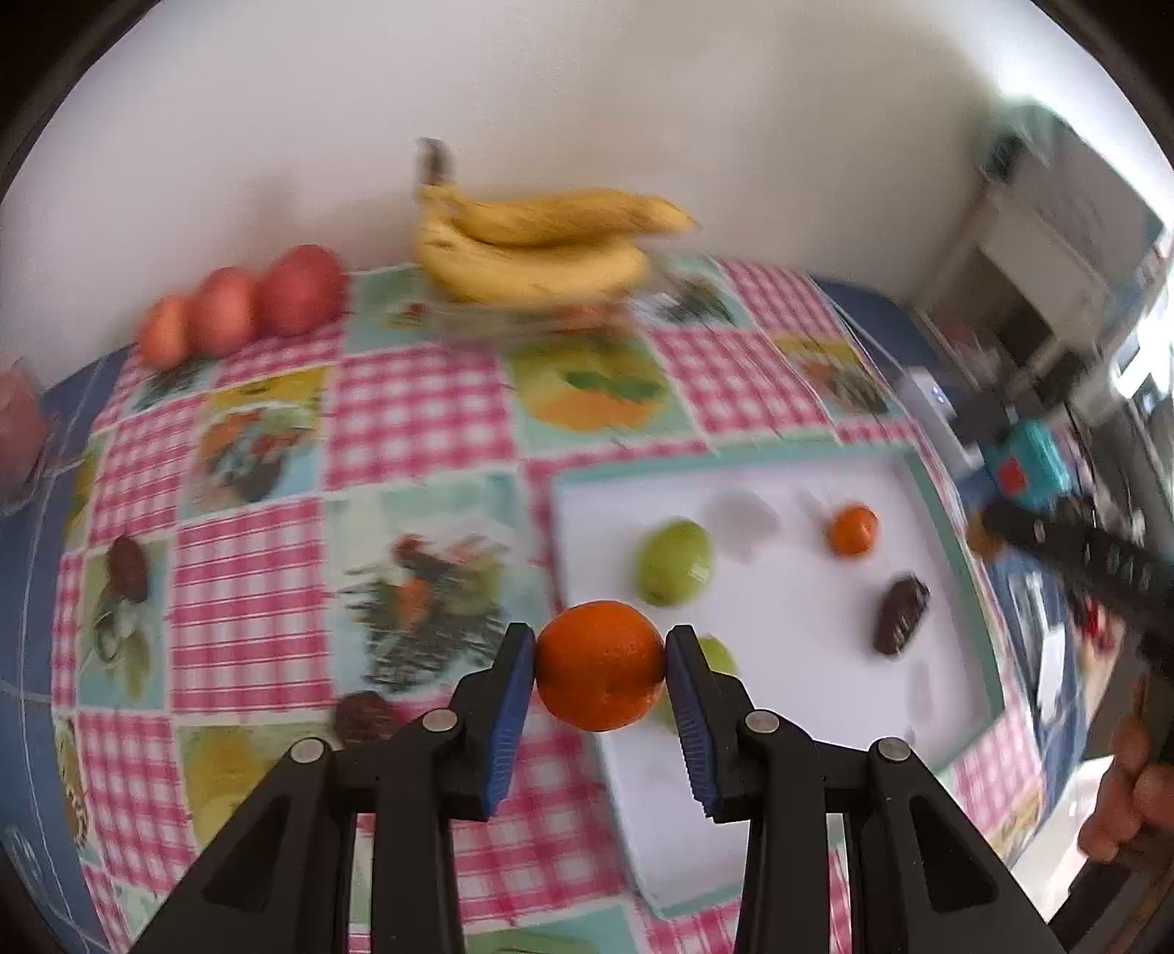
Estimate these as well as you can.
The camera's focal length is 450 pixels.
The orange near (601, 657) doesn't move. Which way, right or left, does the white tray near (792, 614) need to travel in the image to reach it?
left

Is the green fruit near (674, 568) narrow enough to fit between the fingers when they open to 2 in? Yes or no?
Yes.

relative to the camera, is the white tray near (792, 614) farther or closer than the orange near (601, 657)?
farther

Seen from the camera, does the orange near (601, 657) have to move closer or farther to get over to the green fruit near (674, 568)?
farther

